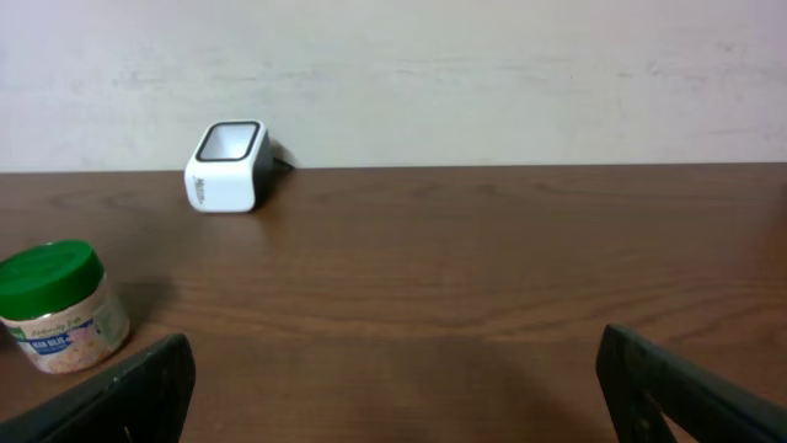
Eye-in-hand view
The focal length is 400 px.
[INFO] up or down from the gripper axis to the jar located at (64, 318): down
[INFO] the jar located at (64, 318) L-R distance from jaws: 230 mm to the left
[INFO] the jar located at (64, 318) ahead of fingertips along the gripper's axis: 151 mm
